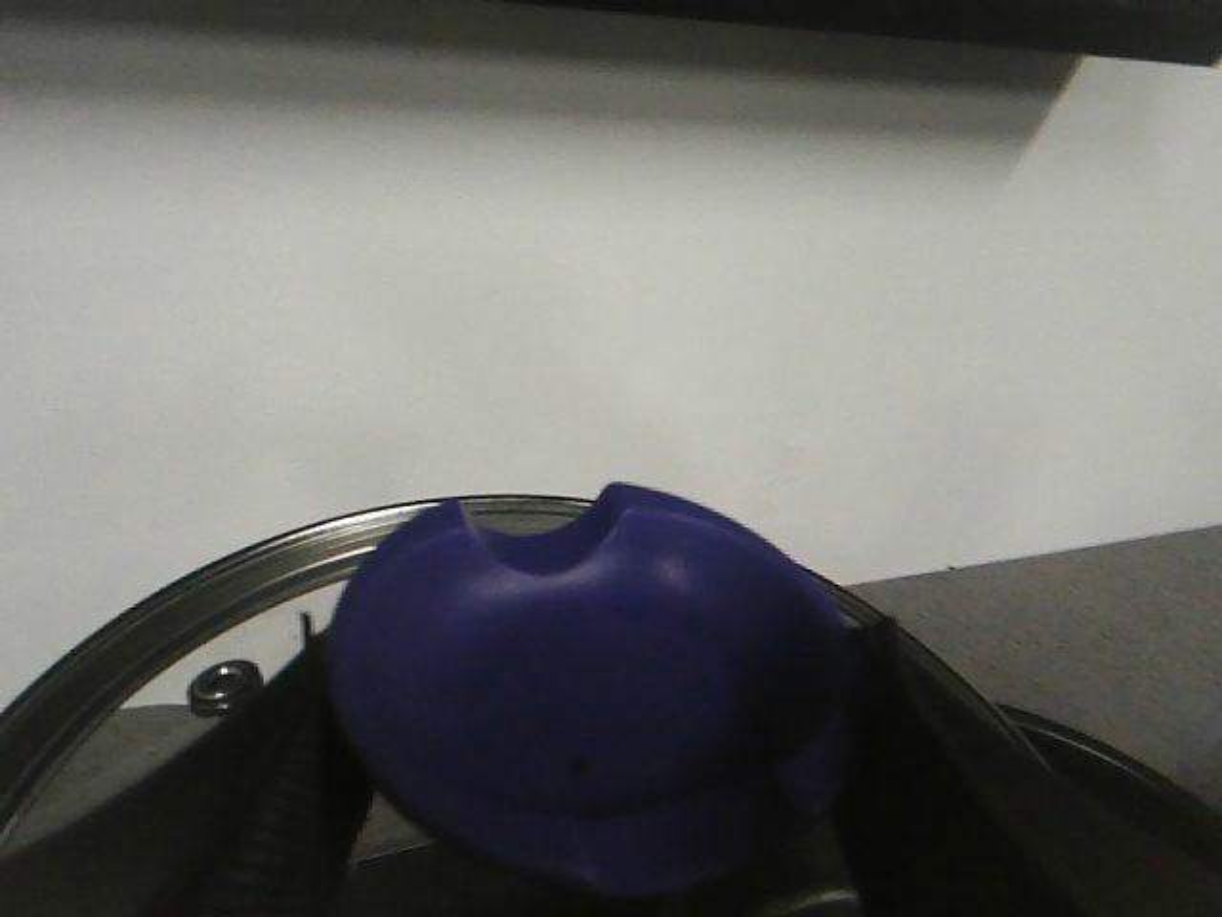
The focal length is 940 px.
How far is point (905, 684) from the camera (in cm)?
9.5
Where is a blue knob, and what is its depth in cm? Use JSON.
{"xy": [604, 698], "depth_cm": 11.0}
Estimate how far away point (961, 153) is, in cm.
42.5
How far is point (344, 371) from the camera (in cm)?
36.5
